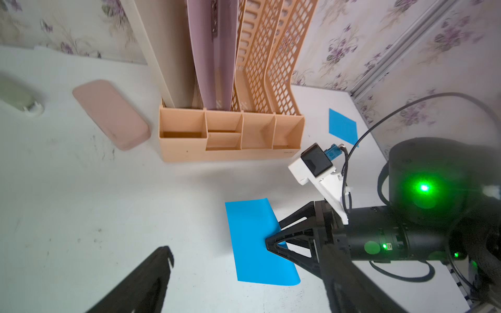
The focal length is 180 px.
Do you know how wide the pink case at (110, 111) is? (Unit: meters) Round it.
That'd be about 0.07 m.

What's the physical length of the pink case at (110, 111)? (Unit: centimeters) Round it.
Roughly 17 cm at its longest.

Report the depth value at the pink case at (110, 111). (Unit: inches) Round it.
14 in, roughly.

